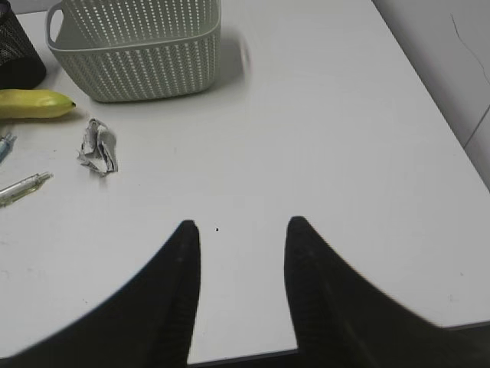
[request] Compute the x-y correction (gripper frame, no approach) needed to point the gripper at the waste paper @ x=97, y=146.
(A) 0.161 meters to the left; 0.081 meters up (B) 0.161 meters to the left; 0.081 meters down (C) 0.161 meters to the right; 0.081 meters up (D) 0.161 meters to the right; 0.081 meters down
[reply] B
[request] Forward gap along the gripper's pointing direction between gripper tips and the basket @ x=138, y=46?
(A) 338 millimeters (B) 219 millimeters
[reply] A
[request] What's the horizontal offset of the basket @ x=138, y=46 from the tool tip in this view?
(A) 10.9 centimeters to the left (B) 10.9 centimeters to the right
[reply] A
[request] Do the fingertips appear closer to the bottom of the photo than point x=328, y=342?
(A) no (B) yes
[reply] A
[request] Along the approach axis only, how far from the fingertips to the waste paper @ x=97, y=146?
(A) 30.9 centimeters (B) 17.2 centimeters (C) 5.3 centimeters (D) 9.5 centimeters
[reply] A
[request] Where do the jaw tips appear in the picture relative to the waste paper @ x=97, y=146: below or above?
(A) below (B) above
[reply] A
